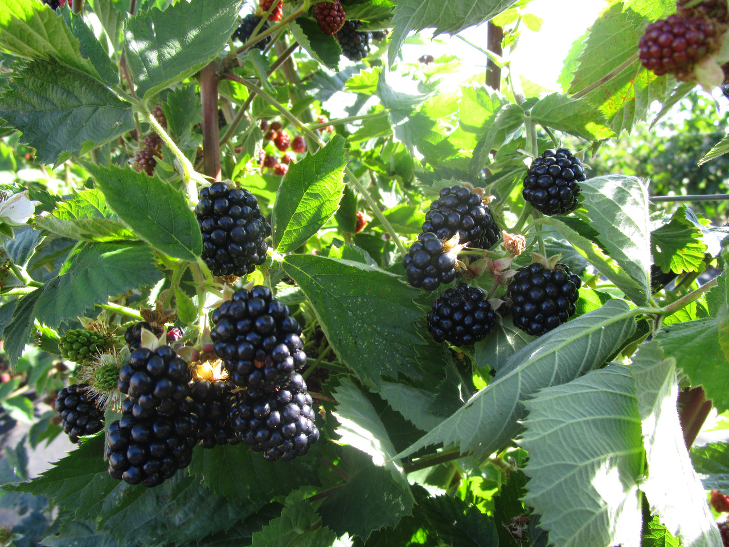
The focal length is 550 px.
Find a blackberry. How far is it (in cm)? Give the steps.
Pixel: (257, 339)
Endpoints: (234, 292), (279, 386)
Size in the image = sqrt((279 - 234)**2 + (386 - 292)**2) = 104 px
Actual size ~ 2.7 cm
Distance = focal length * actual size / size in the image = 550 * 2.7 / 104 = 14.3 cm
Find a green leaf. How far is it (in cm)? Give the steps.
Pixel: (531, 378)
Endpoints: (398, 455), (627, 309)
Size in the image = sqrt((627 - 398)**2 + (455 - 309)**2) = 272 px
Actual size ~ 7.8 cm
Distance = focal length * actual size / size in the image = 550 * 7.8 / 272 = 15.8 cm
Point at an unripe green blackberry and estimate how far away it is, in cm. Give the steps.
Pixel: (85, 345)
Endpoints: (58, 347), (116, 341)
Size in the image = sqrt((116 - 58)**2 + (347 - 341)**2) = 58 px
Actual size ~ 2.0 cm
Distance = focal length * actual size / size in the image = 550 * 2.0 / 58 = 19.0 cm
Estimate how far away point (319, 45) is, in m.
0.247
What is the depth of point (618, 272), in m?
0.173
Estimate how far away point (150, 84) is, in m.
0.183
